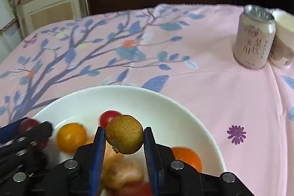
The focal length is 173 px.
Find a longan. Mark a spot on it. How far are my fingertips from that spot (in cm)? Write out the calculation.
Where the fingertips would meet: pixel (126, 136), depth ≈ 12.9 cm
Longan: pixel (124, 134), depth ≈ 11.1 cm
Forward = object depth - fingertip depth = 11.1 - 12.9 = -1.8 cm
Right of the fingertips ≈ -0.2 cm
Down from the fingertips ≈ -0.6 cm
Distance = √(forward² + right² + down²) = √((-1.8)² + (-0.2)² + (-0.6)²) = 1.9 cm
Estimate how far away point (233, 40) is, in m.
0.281
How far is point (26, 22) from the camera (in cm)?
112.7
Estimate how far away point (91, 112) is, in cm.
22.5
